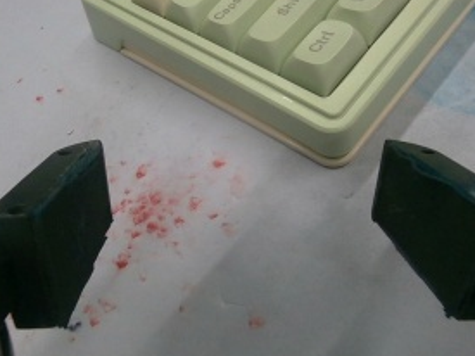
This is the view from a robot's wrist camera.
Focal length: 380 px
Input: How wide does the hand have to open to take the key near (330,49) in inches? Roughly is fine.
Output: 1 inch
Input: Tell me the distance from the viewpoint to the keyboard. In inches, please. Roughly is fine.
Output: 4 inches
